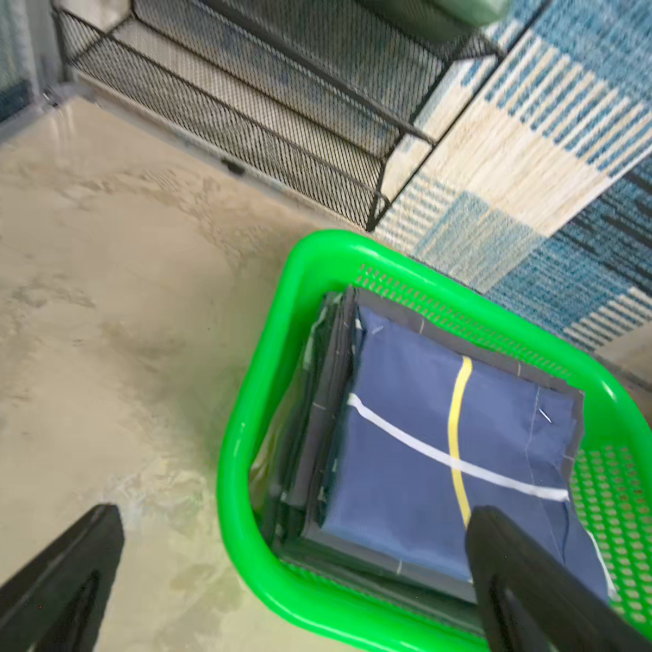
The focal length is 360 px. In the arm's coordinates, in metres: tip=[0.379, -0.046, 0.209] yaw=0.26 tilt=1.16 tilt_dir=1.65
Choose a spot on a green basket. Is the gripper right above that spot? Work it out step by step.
Green basket: at (625, 496)
Spot straight below the gripper: (189, 578)
Offset right in the image ~ 0.363 m
Offset up in the image ~ 0.060 m
Image right, in the arm's axes = (cos(yaw), sin(yaw)) = (cos(0.26), sin(0.26)) = (0.966, 0.257)
Image up, in the arm's axes = (-sin(yaw), cos(yaw)) = (-0.257, 0.966)
Move = offset right * image right + offset up * image up = 0.363 * (0.966, 0.257) + 0.060 * (-0.257, 0.966) = (0.335, 0.151) m
New position = tip + move = (0.379, -0.046) + (0.335, 0.151) = (0.714, 0.105) m
Length of the move = sqrt(0.335**2 + 0.151**2) = 0.367 m
Lined up (within 0.02 m)? 0.367 >= 0.02, so no
